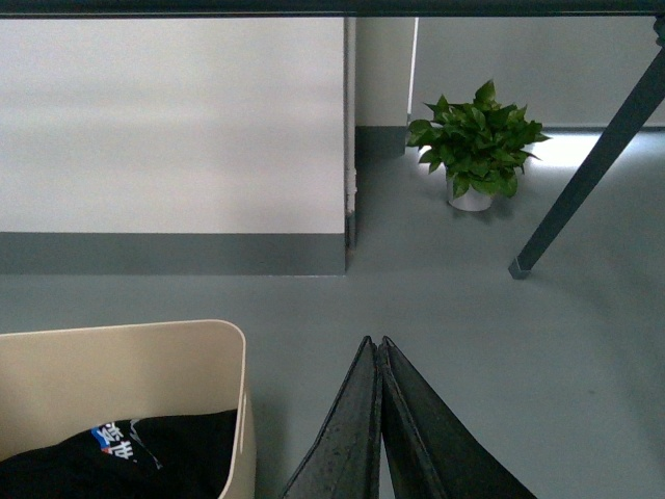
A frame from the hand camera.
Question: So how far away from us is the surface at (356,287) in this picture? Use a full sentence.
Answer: The z-distance from the camera to the surface at (356,287) is 98.9 cm.

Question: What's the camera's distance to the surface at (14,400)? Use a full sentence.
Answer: As far as I can tell, the surface at (14,400) is 53.8 cm from the camera.

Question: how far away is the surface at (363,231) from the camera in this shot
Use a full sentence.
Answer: The picture puts the surface at (363,231) at a depth of 122.1 cm.

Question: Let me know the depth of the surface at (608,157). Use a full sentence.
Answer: In this image, the depth of the surface at (608,157) is roughly 67.1 cm.

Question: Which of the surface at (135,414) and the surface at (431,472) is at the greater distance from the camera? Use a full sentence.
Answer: Of the surface at (135,414) and the surface at (431,472), the camera is farther from the surface at (135,414).

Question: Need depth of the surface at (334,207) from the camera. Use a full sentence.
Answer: From where the picture was taken, the surface at (334,207) is about 92.7 cm away.

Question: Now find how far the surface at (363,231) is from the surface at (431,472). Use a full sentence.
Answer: Taking depth into account, the surface at (431,472) and the surface at (363,231) are 116.6 cm apart.

